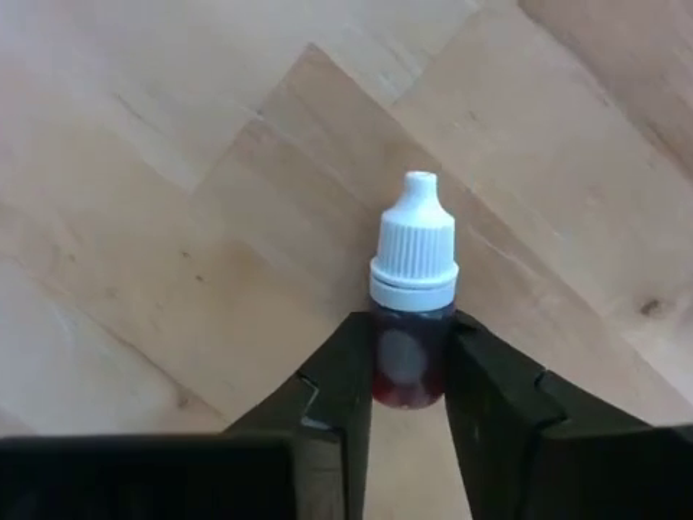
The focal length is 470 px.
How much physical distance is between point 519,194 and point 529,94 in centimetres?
2.0

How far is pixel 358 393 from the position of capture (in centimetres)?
7.1

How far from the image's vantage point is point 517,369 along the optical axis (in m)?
0.08

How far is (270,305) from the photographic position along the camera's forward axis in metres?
0.12

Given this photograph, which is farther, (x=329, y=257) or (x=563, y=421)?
(x=329, y=257)

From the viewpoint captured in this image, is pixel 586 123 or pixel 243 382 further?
pixel 243 382

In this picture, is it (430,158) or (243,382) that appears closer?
(430,158)

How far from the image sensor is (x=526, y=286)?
0.348 feet

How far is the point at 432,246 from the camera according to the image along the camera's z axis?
3.43 inches

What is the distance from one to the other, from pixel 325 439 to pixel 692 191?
0.09 m

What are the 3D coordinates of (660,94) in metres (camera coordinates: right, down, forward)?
(0.061, -0.032, 0.088)

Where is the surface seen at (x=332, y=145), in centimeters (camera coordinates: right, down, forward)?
(-0.3, -2.4, 10.0)

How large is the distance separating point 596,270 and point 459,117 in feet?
0.15

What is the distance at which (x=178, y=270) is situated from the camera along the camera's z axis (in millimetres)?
116

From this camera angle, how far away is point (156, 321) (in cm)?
12.2

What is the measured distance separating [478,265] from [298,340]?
48 mm

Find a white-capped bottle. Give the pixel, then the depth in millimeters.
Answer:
[413, 302], 90 millimeters

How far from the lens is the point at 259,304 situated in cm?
11.7
